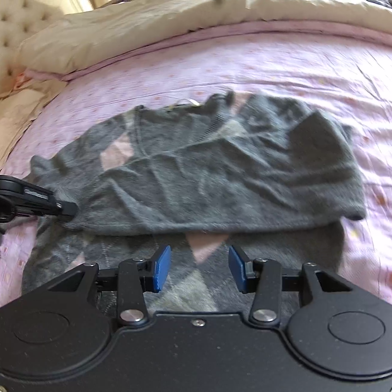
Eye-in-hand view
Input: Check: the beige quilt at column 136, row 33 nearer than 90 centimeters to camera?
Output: yes
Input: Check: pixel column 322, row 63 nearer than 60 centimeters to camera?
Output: yes
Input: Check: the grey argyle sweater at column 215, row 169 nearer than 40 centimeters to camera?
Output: yes
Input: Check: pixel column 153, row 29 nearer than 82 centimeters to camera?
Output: yes
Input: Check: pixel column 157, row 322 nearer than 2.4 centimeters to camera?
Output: no
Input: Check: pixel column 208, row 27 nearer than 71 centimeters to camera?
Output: yes
